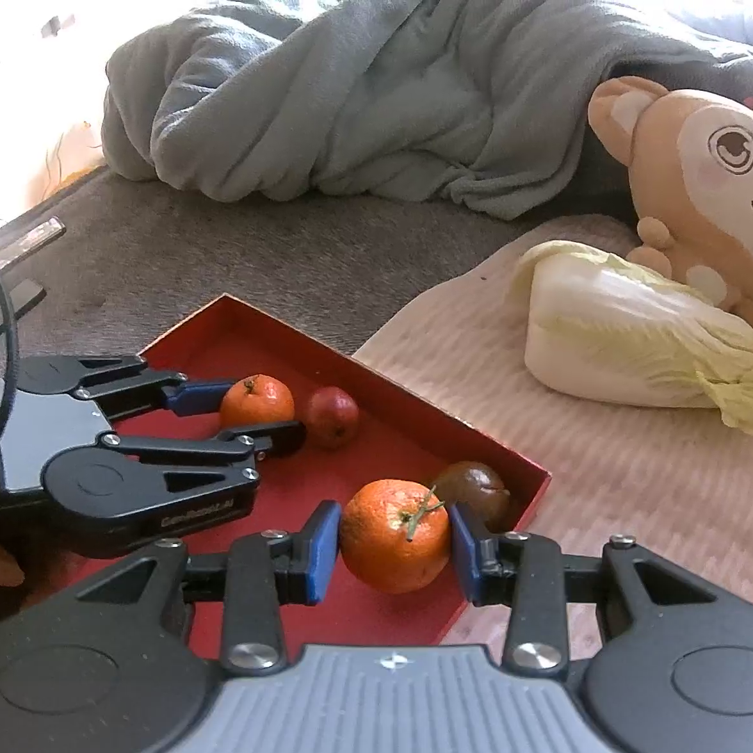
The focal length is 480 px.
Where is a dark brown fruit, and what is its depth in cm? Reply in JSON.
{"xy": [473, 488], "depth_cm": 20.1}
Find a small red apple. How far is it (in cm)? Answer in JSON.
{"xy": [333, 413], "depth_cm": 24.5}
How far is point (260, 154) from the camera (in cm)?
37.8
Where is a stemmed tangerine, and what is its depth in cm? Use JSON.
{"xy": [394, 543], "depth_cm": 13.0}
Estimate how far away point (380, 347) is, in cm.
30.1
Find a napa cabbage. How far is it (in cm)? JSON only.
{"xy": [641, 333], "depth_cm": 22.9}
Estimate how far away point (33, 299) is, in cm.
40.3
